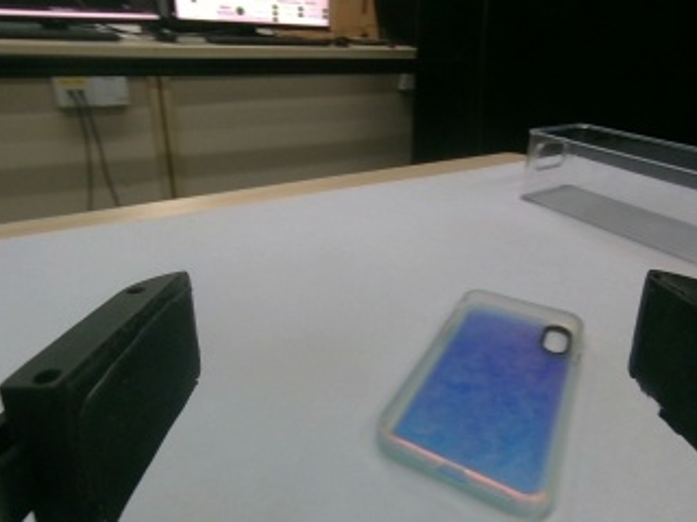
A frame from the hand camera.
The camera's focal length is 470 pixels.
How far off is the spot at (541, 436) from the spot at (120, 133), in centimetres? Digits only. 141.0
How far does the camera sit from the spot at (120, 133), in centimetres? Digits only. 134.0
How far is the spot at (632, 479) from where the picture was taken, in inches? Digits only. 7.6
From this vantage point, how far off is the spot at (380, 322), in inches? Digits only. 11.3
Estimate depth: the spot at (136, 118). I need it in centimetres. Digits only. 135.0
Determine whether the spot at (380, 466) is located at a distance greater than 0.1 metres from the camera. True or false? true
